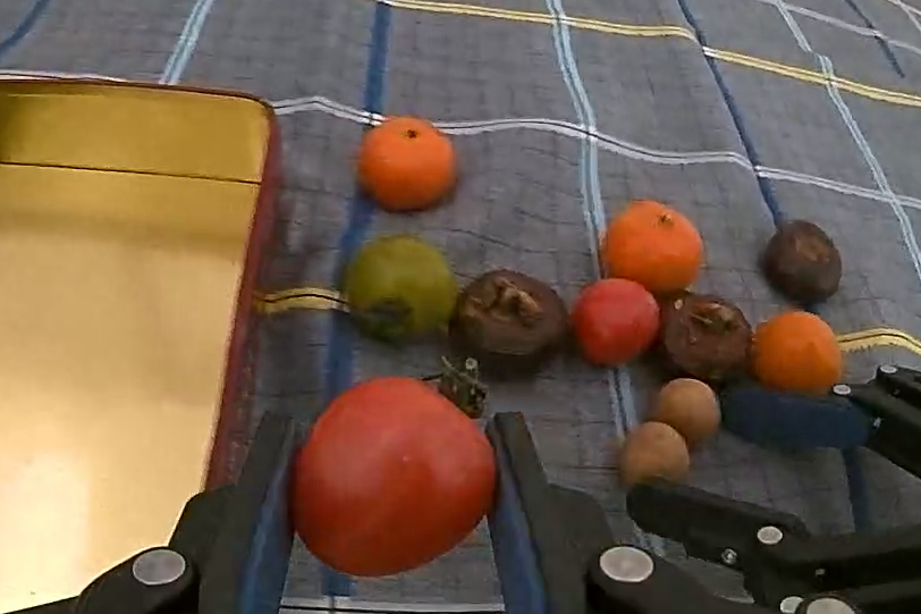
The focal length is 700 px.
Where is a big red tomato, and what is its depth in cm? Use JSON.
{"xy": [394, 473], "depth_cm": 10.0}
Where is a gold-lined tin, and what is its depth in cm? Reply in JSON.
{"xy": [127, 139], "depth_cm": 26.6}
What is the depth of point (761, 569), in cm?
15.0
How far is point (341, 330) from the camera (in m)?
0.245
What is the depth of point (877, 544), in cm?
13.4
